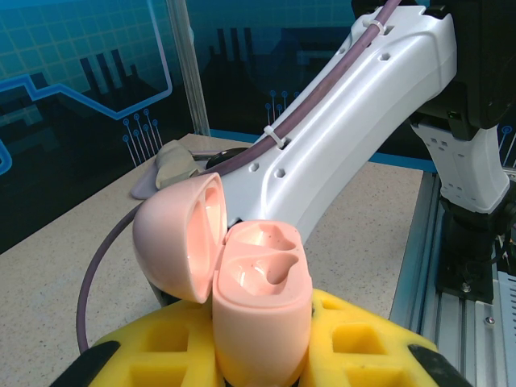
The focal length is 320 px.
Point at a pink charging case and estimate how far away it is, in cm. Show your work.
Location: (253, 265)
Opposite edges: (169, 186), (304, 360)
Apparent span = √((304 − 169)² + (360 − 186)²) = 220 px
Real span ≈ 4.5 cm
Distance from the camera = focal length × real span ÷ apparent span = 320 × 4.5 ÷ 220 = 6.5 cm
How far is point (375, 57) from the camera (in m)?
0.18
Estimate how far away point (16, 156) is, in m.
0.62
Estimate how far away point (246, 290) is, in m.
0.07
